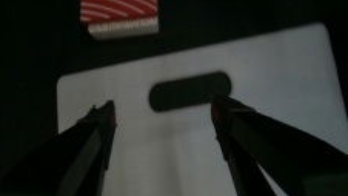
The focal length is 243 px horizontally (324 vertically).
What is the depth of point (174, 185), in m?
0.233
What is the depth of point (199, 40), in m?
0.257
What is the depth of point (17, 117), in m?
0.264
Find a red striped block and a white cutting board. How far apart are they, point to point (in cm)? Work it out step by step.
Red striped block: at (119, 10), depth ≈ 24.6 cm
White cutting board: at (201, 176), depth ≈ 23.2 cm
Difference across the image ≈ 14.6 cm
Depth difference = 24.6 - 23.2 = 1.4 cm
Straight-line distance = √(difference across the image² + depth difference²) = √(14.6² + 1.4²) = 14.7 cm
